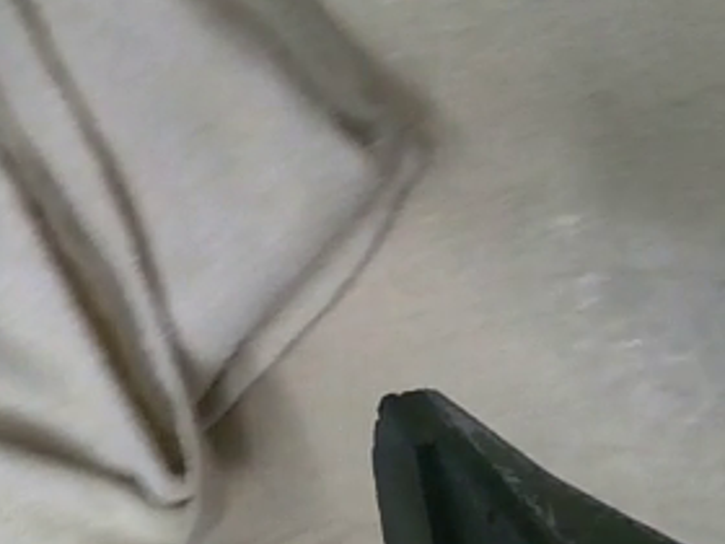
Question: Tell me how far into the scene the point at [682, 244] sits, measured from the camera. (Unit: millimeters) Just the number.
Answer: 179

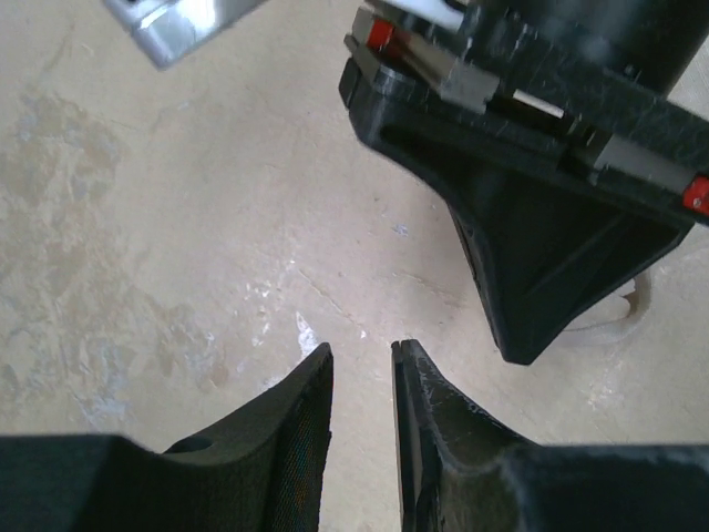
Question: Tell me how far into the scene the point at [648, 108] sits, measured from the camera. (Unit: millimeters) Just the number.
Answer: 94

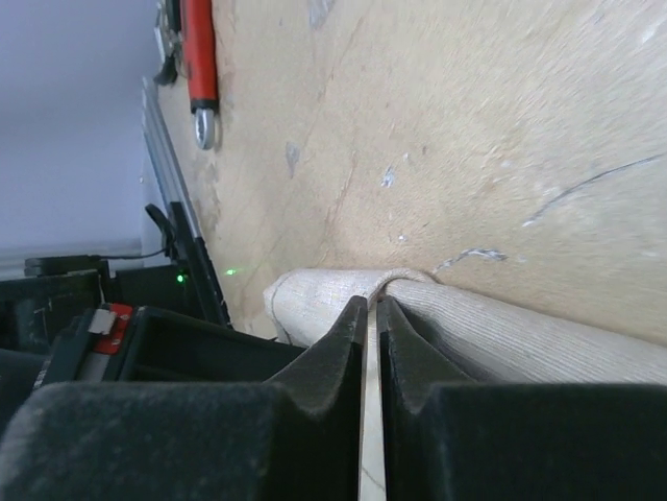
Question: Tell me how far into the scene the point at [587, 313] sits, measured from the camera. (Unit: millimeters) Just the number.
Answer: 100

